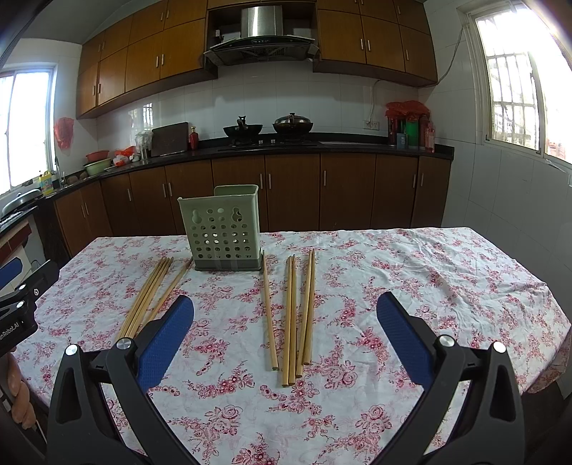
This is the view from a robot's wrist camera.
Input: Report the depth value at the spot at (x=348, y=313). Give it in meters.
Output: 0.28 m
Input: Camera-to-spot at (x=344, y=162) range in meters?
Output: 1.41 m
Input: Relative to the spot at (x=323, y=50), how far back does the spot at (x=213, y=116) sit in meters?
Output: 0.52 m
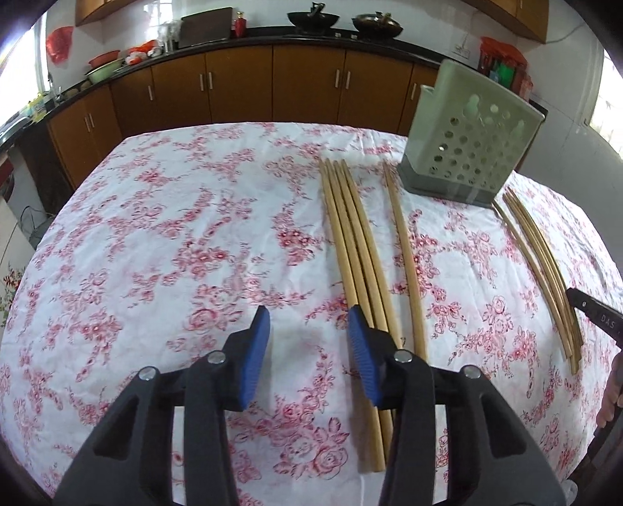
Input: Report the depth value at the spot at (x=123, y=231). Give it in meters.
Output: 0.16 m
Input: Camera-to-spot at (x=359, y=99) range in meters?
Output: 1.08 m
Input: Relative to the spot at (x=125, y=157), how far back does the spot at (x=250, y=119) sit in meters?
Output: 0.94 m
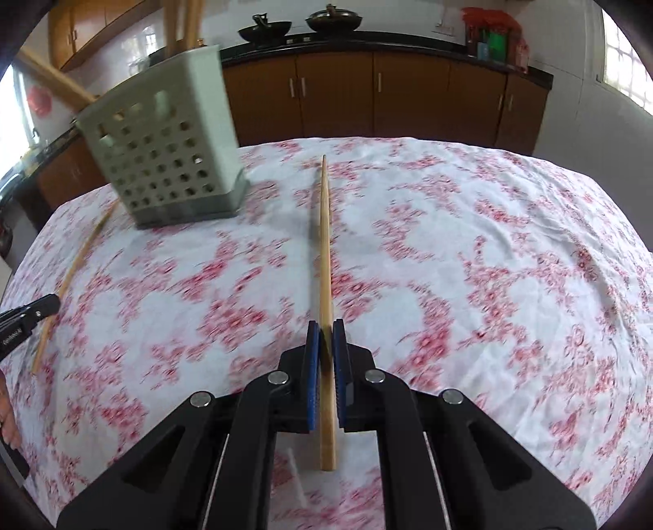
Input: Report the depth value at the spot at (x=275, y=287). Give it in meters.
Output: 0.15 m
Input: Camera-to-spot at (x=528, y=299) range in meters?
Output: 0.13 m
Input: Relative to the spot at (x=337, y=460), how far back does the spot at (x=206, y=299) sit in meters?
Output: 0.06 m
